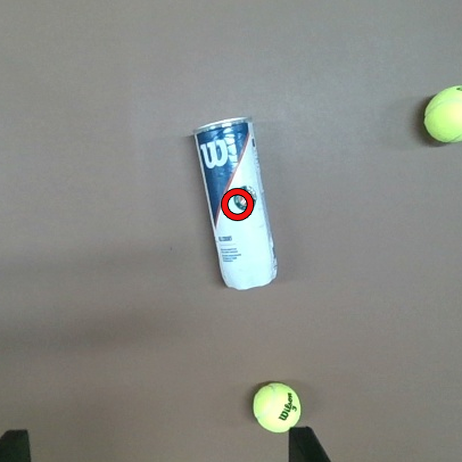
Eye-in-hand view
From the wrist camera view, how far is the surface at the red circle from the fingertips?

416 mm

